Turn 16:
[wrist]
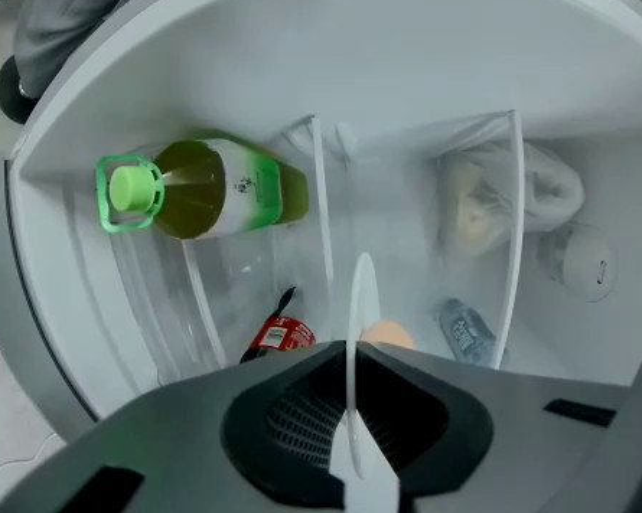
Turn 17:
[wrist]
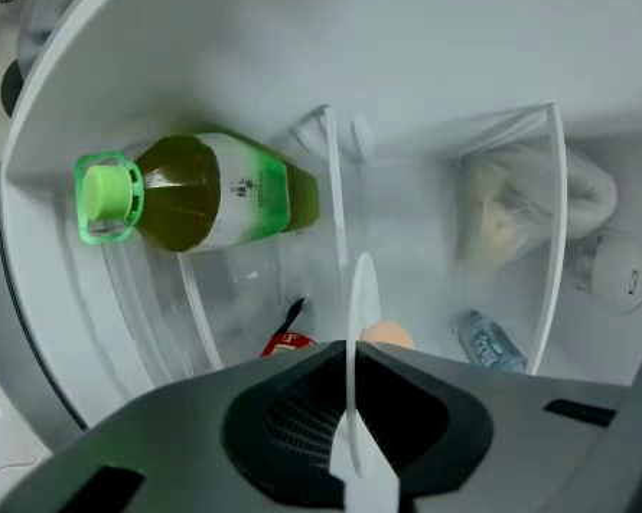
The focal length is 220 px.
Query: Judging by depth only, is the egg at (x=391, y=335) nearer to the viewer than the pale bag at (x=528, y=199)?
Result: Yep.
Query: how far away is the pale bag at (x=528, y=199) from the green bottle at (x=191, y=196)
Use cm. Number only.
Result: 41.4
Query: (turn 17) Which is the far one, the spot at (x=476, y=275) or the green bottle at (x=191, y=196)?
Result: spot at (x=476, y=275)
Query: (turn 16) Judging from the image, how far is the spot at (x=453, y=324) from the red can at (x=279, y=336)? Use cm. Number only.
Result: 35.4
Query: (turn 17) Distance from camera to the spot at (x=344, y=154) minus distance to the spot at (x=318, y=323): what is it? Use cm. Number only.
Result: -9.0
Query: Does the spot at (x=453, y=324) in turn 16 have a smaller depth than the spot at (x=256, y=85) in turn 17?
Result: Nope.
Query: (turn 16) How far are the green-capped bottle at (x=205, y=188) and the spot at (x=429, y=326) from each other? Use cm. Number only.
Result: 51.7
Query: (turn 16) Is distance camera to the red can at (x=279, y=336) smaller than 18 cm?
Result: Nope.
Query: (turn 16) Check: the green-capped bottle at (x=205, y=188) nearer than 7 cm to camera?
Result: Nope.
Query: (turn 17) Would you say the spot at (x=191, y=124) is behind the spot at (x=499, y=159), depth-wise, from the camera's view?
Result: Nope.
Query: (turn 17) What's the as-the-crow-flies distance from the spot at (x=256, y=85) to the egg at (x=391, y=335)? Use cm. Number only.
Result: 18.0
